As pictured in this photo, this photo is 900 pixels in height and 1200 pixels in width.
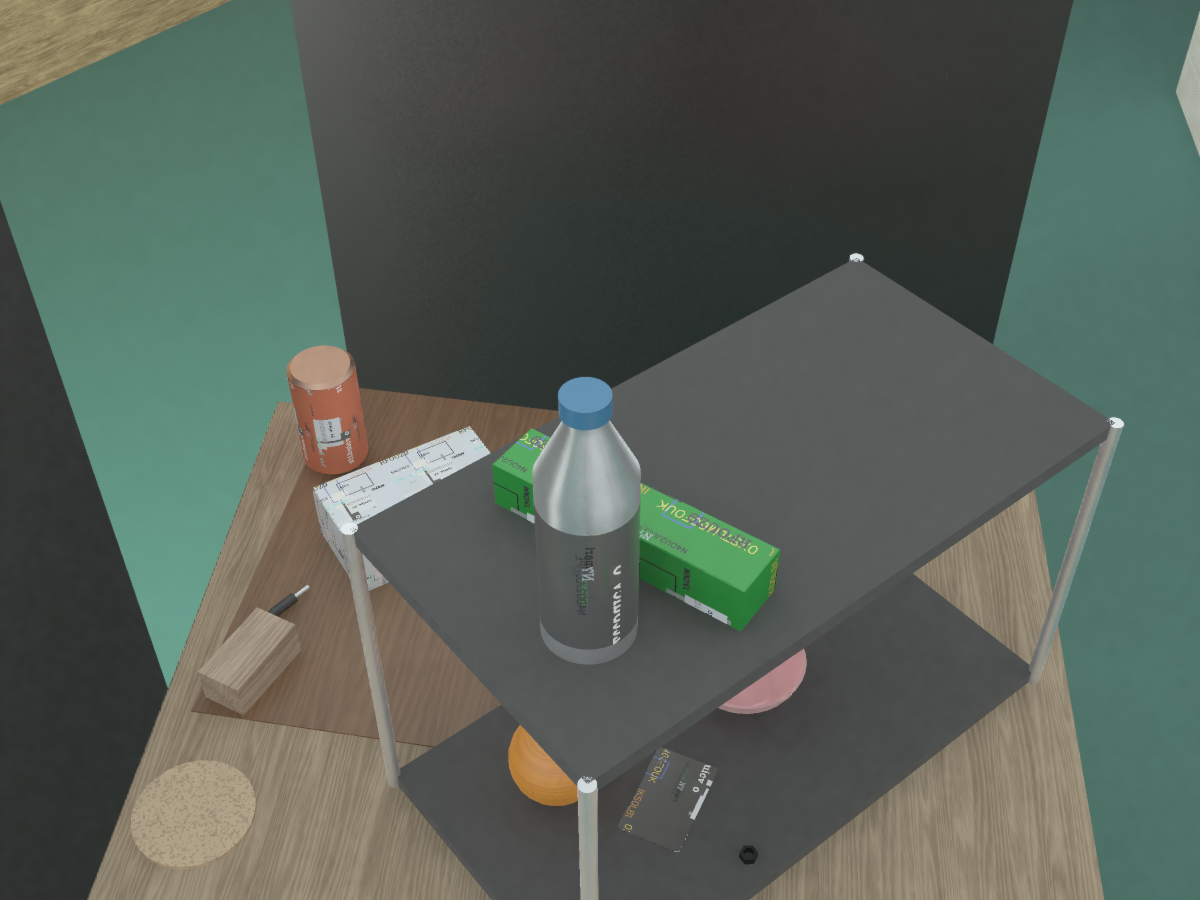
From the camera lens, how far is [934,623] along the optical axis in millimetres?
1319

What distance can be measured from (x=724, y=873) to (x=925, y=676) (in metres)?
0.268

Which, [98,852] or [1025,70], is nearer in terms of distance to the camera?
[1025,70]

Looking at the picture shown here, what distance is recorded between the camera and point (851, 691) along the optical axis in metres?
1.265

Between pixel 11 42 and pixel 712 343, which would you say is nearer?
pixel 712 343

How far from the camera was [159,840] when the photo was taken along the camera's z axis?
1.173 meters

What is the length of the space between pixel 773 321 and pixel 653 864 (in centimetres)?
44.0

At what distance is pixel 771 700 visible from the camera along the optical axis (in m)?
1.247

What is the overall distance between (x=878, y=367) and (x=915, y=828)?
378 millimetres

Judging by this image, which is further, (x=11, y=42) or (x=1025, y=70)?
(x=11, y=42)

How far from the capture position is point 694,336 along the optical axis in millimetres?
1817

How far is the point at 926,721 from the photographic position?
1.242 metres

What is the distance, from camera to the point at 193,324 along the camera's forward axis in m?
2.835

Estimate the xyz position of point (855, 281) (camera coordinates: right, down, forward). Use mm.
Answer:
(211, -139, 1204)

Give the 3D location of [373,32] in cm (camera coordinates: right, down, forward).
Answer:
(-24.4, -45.0, 157.0)

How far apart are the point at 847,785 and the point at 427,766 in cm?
34.7

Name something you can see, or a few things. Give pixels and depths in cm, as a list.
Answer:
- block [250,661]: 126.2 cm
- card [668,799]: 118.6 cm

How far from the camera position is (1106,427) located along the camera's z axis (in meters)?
1.074
